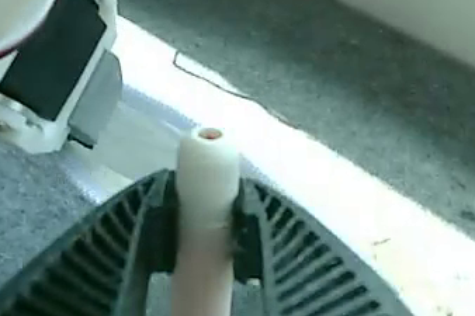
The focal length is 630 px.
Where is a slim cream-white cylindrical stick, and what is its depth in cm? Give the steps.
Position in the image: (205, 158)
Edges: (174, 267), (232, 270)
Size in the image = sqrt((232 - 174)**2 + (270 - 267)**2) = 58 px
Real size ~ 1.1 cm
Distance = focal length * real size / size in the image = 630 * 1.1 / 58 = 11.9 cm
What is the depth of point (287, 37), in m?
0.54
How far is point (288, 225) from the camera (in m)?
0.11
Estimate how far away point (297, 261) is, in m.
0.10
